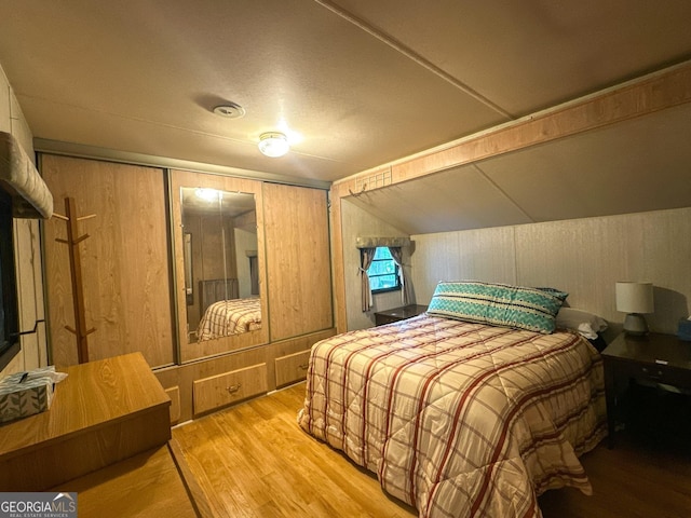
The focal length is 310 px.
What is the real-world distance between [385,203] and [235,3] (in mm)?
2586

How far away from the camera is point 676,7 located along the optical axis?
113 cm

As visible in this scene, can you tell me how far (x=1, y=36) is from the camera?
113cm

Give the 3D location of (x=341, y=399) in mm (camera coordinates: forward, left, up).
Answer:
(2078, 26, -960)

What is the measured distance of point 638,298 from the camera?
2203 mm

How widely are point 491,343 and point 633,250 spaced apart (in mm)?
1472

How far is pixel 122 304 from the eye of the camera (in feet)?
7.70

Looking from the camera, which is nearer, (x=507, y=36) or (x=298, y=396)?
(x=507, y=36)

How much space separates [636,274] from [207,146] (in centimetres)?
352

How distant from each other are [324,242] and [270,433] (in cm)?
199

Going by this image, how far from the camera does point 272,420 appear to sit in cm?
258

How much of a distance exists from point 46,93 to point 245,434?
247cm

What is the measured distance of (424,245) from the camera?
396 cm

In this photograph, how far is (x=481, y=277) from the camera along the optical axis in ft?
11.1

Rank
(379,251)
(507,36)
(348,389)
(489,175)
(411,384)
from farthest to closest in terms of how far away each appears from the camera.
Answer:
(379,251)
(489,175)
(348,389)
(411,384)
(507,36)

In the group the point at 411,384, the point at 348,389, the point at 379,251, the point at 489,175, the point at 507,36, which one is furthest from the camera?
the point at 379,251

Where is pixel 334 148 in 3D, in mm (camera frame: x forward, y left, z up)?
(2502, 93, 907)

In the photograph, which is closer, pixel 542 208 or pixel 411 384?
pixel 411 384

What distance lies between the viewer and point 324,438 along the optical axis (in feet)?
7.25

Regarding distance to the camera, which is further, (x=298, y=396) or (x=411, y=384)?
(x=298, y=396)

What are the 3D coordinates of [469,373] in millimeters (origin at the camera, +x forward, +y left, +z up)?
(1619, -656, -610)

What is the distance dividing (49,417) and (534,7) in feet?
6.89

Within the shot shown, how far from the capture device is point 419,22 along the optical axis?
3.83 feet
